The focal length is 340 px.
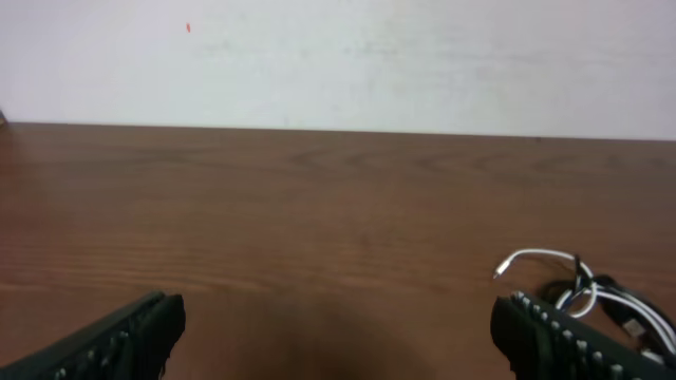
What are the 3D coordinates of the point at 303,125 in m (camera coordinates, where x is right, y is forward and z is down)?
(-0.066, 0.615, -0.117)

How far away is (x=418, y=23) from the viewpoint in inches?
20.56

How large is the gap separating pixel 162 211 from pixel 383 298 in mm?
293

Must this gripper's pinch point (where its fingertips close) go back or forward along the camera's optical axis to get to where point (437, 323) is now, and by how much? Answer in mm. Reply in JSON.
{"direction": "forward", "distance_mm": 226}

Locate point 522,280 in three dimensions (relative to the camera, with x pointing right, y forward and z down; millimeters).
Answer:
(196, 368, 97)

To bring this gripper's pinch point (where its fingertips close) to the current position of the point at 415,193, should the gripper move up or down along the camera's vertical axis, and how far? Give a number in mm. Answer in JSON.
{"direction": "up", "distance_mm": 29}

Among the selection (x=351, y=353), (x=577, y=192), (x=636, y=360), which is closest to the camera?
(x=636, y=360)

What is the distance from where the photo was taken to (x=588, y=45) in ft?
1.801

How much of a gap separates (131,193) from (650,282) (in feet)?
2.075

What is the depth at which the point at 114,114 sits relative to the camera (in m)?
0.593

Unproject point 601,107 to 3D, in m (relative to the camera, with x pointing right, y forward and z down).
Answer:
(0.472, 0.613, -0.151)

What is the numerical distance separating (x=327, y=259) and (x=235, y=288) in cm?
10.2

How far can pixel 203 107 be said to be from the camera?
0.589 metres

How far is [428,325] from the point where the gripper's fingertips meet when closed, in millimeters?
257

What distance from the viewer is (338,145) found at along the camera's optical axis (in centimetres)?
58.1

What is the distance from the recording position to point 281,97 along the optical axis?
1.917ft

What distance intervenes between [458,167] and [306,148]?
0.247m

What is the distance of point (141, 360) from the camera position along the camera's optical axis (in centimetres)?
8.3

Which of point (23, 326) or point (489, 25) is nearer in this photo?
point (23, 326)

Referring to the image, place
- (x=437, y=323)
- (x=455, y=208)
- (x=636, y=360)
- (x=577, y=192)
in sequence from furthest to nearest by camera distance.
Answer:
(x=577, y=192), (x=455, y=208), (x=437, y=323), (x=636, y=360)

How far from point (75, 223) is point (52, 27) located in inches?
12.76

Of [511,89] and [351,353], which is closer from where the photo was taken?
[351,353]

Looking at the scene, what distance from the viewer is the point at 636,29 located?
21.13 inches

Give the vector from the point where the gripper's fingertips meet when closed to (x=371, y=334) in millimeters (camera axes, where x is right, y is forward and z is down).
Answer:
(29, 216, 97)

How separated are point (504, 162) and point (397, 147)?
17.7 centimetres

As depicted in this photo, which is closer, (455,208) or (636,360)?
(636,360)

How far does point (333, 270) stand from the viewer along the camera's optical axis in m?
0.367
